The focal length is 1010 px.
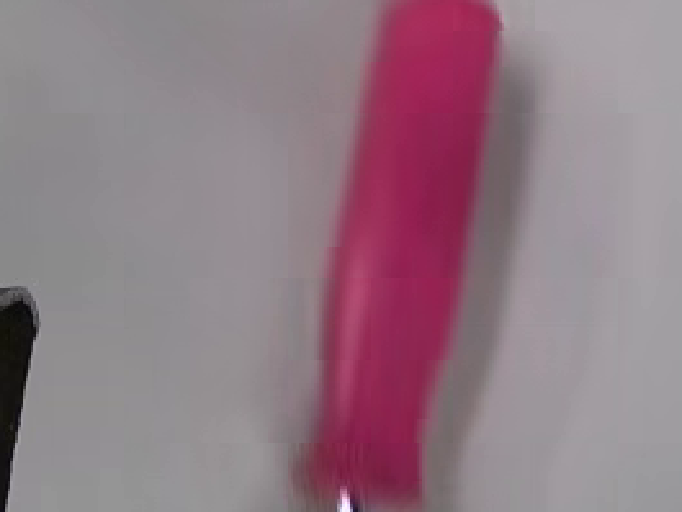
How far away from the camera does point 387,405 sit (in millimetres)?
149

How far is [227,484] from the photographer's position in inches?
5.89

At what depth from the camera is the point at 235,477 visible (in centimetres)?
15.0

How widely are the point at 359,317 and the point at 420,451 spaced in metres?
0.022

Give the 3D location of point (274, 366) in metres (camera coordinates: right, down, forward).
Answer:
(-0.011, 0.017, 0.157)

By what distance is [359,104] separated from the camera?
0.579ft

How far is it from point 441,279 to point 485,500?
3.5 centimetres

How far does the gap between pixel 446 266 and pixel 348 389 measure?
0.081ft

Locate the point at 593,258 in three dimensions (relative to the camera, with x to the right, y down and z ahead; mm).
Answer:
(43, 0, 174)

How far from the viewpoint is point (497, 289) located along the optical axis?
0.169m

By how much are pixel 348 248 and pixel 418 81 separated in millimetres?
30

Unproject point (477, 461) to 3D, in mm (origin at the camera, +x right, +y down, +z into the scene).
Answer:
(21, 32, 158)

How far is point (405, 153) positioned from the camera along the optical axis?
6.18 inches

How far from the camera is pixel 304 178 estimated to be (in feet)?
0.557

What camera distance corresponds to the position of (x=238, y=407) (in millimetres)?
154

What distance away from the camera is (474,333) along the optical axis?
166mm
